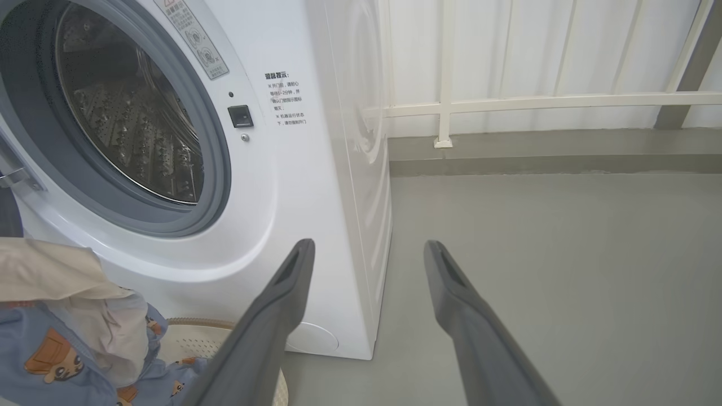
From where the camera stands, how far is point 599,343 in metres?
0.48

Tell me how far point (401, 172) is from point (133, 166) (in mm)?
835

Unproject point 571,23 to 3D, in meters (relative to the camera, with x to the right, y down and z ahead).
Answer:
(0.661, -0.630, 0.824)

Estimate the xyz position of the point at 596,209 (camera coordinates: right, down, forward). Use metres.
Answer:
(0.689, -0.047, 0.787)

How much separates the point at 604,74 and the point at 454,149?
0.55 meters

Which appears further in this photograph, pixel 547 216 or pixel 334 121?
pixel 547 216

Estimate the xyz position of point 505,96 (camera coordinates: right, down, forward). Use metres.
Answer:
(0.549, -0.486, 1.028)

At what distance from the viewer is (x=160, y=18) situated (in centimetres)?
24.2

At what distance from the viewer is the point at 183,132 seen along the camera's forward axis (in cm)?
68.0

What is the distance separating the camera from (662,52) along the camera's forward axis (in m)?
0.85

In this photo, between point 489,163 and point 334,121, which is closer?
point 334,121

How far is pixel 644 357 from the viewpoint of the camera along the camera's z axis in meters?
0.45

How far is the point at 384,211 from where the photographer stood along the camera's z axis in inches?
24.75

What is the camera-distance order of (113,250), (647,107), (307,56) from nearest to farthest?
(307,56) < (113,250) < (647,107)

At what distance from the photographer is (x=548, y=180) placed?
95.3 cm

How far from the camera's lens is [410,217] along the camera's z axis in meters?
0.88

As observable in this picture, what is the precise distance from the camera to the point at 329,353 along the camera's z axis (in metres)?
0.51

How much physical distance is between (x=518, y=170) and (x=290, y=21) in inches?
39.74

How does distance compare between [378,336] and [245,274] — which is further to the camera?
[378,336]

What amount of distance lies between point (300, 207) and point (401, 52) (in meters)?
0.96

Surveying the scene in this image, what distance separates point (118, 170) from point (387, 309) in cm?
56.7

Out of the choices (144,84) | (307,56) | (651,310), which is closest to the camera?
(307,56)
